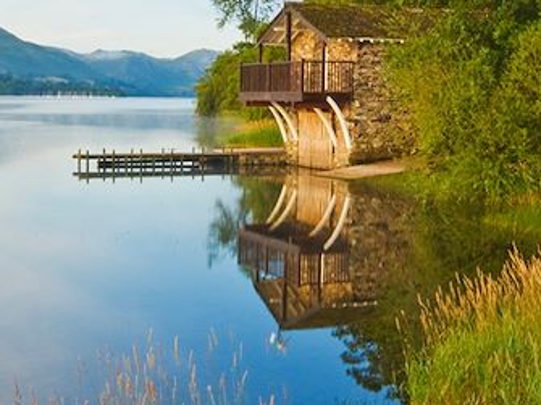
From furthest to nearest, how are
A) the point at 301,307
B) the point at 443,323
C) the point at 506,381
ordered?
the point at 301,307 > the point at 443,323 > the point at 506,381

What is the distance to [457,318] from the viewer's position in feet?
43.6

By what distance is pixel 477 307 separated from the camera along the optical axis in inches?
477

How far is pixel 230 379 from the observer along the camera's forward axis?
13084mm

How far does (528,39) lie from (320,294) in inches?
460

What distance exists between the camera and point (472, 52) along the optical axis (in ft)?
94.4

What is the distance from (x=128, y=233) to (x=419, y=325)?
14.9 metres

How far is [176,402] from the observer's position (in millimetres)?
11608

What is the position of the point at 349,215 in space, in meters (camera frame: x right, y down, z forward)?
(2.65, 0.44, 28.65)

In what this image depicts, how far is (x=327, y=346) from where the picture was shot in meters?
14.8

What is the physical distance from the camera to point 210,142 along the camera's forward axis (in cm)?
6305

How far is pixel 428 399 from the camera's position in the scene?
10.5 m

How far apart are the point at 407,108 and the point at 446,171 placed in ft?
28.5

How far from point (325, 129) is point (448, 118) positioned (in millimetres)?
12714

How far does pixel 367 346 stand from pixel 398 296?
11.1 ft

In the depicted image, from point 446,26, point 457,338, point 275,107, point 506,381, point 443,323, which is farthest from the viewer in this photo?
point 275,107

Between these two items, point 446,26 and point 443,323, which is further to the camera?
point 446,26

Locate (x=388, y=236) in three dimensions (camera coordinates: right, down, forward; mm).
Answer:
(3366, 972, 24404)

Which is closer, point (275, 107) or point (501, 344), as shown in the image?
point (501, 344)

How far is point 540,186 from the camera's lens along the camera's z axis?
25907mm

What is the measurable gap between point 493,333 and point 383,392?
5.83 ft

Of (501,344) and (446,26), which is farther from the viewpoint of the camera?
(446,26)

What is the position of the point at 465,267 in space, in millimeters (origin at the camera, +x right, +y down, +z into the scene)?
(4414, 1463, 19372)
